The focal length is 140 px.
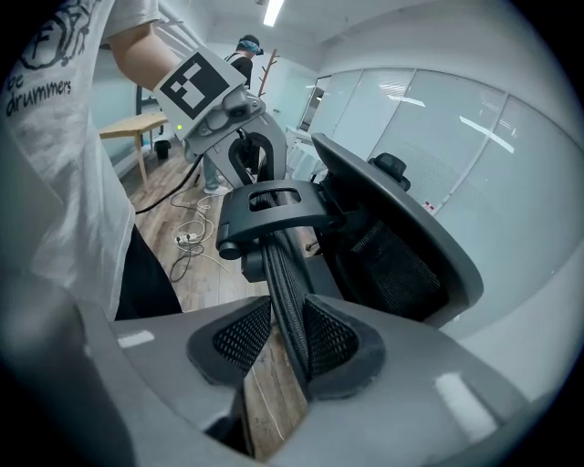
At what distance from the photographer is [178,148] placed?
2.136 m

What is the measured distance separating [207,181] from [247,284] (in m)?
1.276

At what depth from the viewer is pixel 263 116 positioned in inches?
6.00

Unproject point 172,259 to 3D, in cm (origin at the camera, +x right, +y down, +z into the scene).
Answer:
(-97.7, 23.0, 91.4)

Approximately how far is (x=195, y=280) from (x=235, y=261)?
1.174 ft

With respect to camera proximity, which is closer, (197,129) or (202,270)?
(197,129)

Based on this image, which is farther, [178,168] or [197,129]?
[178,168]

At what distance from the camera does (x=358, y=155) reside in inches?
71.77

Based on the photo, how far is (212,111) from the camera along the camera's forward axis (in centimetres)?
12.5

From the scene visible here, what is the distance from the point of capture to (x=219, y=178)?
1.734 metres

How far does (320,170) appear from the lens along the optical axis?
1571 millimetres

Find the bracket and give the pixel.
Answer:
(274, 214)

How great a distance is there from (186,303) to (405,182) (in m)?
2.069

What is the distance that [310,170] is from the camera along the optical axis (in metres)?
1.583

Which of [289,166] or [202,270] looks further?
[289,166]

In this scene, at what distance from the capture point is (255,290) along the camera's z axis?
101.7 centimetres

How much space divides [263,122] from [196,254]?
1211mm

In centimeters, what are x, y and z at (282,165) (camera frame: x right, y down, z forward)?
(-1.3, -9.3, 18.3)

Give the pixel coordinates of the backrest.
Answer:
[278, 274]
